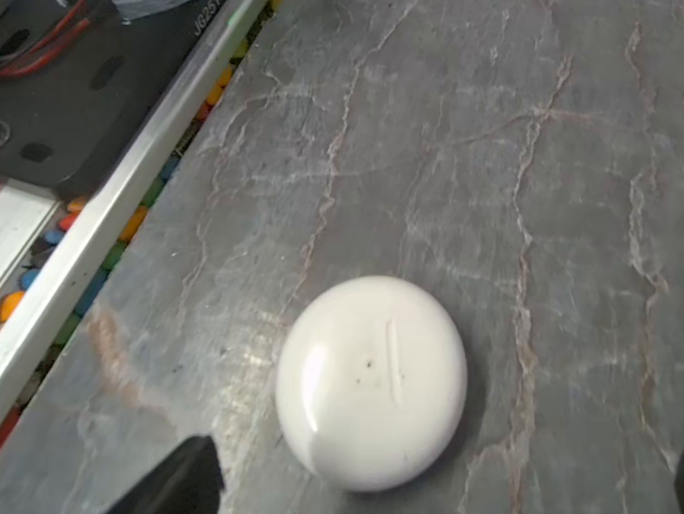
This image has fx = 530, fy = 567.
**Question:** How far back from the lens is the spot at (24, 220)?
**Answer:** about 0.196 m

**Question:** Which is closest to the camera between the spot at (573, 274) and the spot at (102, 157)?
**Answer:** the spot at (573, 274)

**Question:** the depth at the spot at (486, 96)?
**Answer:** about 0.189 m

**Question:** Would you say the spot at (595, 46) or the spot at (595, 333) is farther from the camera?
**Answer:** the spot at (595, 46)

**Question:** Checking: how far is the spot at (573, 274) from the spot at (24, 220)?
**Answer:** about 0.180 m

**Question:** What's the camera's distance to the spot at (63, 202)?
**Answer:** about 0.198 m

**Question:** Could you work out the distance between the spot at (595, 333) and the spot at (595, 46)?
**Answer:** about 0.112 m

